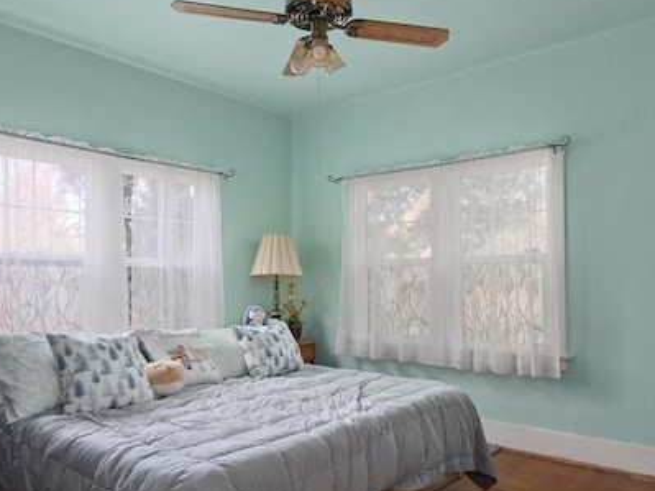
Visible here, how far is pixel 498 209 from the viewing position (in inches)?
144

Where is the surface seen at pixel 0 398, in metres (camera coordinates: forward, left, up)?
(2.47, 1.49, -0.70)

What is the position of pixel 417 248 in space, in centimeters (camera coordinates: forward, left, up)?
(407, -69, -3)

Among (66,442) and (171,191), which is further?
(171,191)

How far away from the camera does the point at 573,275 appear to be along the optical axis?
3.38 meters

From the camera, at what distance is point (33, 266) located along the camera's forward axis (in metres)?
3.20

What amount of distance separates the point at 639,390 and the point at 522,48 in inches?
89.1

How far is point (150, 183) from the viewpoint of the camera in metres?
3.85

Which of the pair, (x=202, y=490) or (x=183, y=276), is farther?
(x=183, y=276)

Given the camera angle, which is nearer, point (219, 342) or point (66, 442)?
point (66, 442)

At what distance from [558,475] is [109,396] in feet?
8.39

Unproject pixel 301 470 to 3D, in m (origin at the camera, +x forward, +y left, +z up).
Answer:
(1.86, 0.09, -0.79)

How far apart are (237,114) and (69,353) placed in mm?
2564

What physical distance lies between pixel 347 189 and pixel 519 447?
235cm

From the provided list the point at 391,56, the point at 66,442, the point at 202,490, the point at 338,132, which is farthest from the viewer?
the point at 338,132

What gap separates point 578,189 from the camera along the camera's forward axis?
3.40m

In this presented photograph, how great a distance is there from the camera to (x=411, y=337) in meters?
4.05

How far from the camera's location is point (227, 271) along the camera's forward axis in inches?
172

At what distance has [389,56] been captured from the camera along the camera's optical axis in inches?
144

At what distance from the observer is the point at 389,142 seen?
4.33 meters

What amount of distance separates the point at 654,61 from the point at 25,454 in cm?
381

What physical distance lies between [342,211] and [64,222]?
211cm

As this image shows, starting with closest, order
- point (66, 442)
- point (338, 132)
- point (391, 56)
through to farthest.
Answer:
point (66, 442), point (391, 56), point (338, 132)
